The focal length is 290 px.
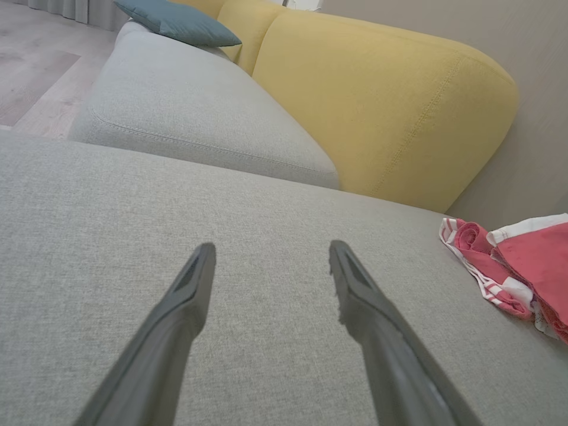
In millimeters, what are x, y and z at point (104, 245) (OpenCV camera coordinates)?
(-125, 23, 194)

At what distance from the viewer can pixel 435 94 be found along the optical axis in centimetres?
60.2

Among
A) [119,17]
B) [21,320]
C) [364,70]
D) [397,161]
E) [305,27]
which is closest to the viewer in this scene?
[21,320]

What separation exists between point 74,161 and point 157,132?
0.785 feet

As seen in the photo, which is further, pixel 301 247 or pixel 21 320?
pixel 301 247

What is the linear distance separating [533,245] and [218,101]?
0.62m

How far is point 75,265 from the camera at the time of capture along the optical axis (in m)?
0.17

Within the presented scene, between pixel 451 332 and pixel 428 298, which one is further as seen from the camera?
pixel 428 298

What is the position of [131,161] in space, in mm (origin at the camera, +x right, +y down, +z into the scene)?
(-171, -58, 317)

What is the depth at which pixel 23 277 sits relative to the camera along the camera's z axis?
0.15 m

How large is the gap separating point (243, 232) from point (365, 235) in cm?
16.4

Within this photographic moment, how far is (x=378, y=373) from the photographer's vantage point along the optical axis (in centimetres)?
6.6

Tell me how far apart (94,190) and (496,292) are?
1.446 feet

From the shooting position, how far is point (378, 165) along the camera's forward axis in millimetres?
687

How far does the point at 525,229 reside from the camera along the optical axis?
14.33 inches

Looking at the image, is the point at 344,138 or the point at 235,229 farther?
the point at 344,138

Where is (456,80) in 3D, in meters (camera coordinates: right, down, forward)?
(0.342, -0.264, 0.591)

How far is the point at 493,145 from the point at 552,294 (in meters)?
0.51

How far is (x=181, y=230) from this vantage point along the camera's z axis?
23.7 cm

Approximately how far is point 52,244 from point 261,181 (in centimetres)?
25.8

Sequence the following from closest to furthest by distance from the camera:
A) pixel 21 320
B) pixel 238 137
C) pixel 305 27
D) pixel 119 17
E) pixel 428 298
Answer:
1. pixel 21 320
2. pixel 428 298
3. pixel 238 137
4. pixel 305 27
5. pixel 119 17

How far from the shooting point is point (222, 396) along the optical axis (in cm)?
14.6

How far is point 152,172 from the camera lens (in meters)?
0.31
